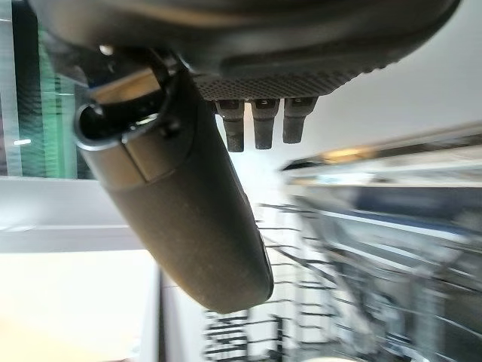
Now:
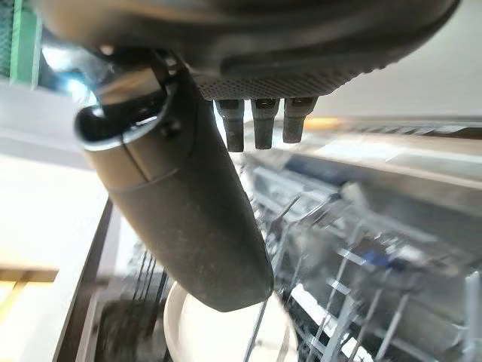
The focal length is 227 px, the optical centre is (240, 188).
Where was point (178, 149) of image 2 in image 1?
on the gripper
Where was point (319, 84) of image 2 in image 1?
on the gripper
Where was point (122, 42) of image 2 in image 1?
on the gripper
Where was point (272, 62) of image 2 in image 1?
on the gripper
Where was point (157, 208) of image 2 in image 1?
on the gripper
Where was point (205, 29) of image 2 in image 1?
on the gripper
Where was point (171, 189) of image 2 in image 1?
on the gripper
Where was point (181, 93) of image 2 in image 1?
on the gripper
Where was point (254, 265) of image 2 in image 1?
on the gripper
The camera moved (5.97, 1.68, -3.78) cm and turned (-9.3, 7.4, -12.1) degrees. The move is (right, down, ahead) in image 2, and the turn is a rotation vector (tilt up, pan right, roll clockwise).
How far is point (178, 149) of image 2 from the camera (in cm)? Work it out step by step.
Match in image 1: it moves with the camera, so can't triangulate
Estimated depth: about 5.4 cm
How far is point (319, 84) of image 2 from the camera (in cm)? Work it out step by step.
Match in image 1: it moves with the camera, so can't triangulate
Estimated depth: about 6.8 cm
